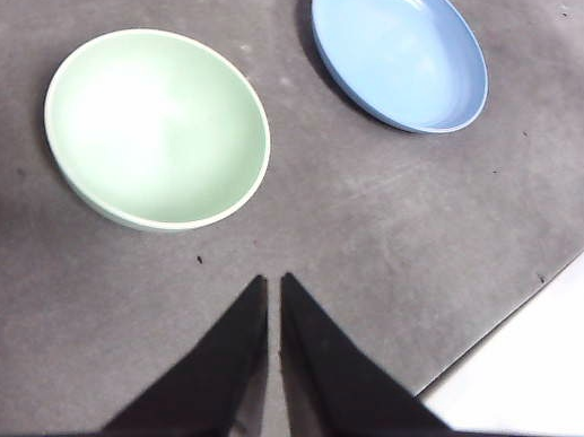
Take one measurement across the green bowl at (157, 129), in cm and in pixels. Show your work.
True size ≈ 14.1 cm
Opposite edges: (46, 129), (268, 129)
Apparent size = 268 - 46 = 222 px
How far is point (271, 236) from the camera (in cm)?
37.6
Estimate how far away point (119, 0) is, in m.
0.408
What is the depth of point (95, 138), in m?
0.337
